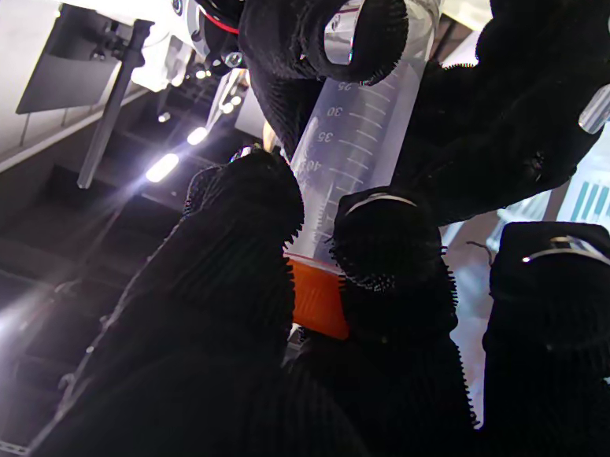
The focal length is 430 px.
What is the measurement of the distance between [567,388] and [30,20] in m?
4.399

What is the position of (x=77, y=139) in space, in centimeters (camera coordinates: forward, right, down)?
(500.8, -255.8, -100.4)

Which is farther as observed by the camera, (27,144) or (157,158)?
(157,158)

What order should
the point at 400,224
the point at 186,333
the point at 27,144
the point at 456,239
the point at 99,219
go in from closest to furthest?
the point at 186,333, the point at 400,224, the point at 456,239, the point at 27,144, the point at 99,219

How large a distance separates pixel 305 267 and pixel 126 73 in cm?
123.7

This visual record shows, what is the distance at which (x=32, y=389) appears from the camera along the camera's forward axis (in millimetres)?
3032

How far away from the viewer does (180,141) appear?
16.393 feet

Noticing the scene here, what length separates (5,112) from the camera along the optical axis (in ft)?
12.285

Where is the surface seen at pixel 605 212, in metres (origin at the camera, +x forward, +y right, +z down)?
(0.671, 0.491, -0.026)

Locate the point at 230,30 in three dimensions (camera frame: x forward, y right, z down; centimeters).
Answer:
(20.1, -3.4, -9.2)

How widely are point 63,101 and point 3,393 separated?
2621mm

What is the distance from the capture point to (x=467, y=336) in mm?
853

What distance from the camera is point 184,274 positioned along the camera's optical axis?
0.240 ft

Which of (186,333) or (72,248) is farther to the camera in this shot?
(72,248)

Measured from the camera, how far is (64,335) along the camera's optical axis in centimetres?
357.8

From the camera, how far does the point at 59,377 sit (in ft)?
10.619

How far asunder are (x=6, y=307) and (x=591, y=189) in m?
4.098

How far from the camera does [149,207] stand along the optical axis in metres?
4.990

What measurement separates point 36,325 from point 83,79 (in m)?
3.055

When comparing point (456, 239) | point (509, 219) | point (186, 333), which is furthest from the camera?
point (456, 239)

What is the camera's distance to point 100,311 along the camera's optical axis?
3.974 meters
